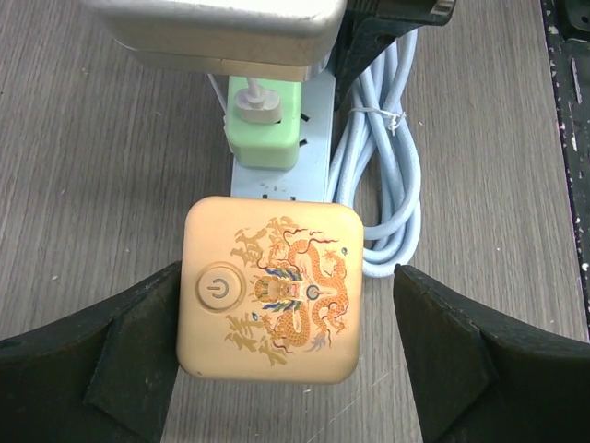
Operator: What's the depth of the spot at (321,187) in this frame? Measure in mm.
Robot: The spot at (321,187) sits about 171 mm away.
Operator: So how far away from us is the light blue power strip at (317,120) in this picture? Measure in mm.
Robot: The light blue power strip at (317,120) sits about 174 mm away.
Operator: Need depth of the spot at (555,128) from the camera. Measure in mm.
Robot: Its depth is about 278 mm.
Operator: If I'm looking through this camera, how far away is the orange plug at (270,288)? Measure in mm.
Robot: About 107 mm.
